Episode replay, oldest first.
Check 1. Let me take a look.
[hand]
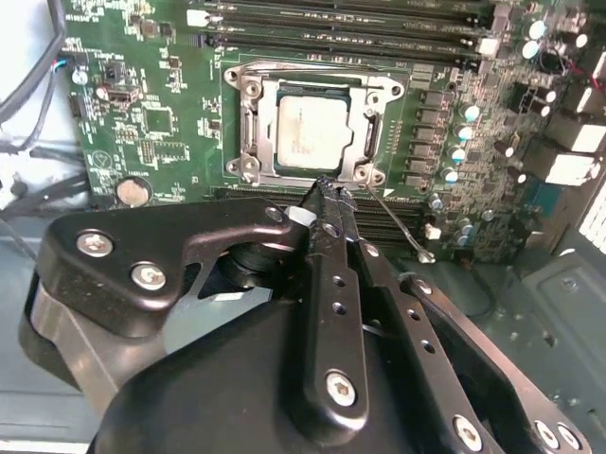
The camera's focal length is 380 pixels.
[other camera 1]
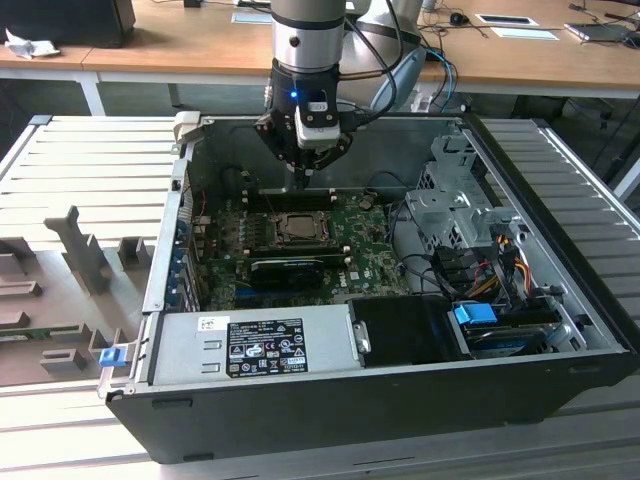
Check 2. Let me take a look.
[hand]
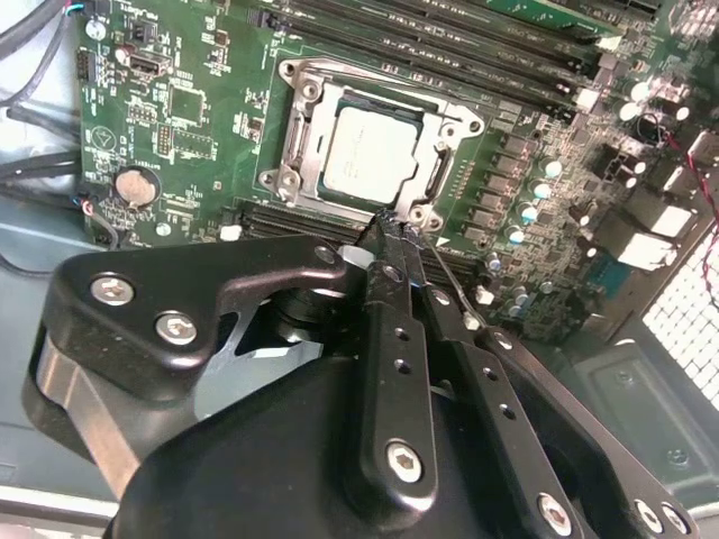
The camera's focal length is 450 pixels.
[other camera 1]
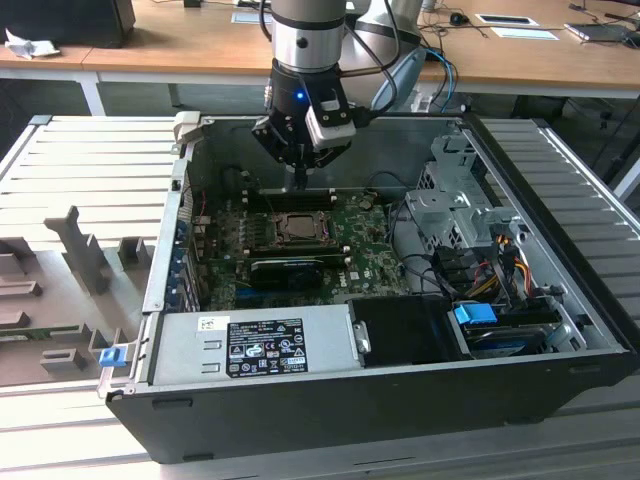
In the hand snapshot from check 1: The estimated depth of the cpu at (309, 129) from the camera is 220 mm.
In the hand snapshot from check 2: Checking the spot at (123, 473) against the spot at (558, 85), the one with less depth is the spot at (123, 473).
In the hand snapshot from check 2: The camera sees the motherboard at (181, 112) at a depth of 218 mm.
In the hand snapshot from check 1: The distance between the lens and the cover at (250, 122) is 220 mm.
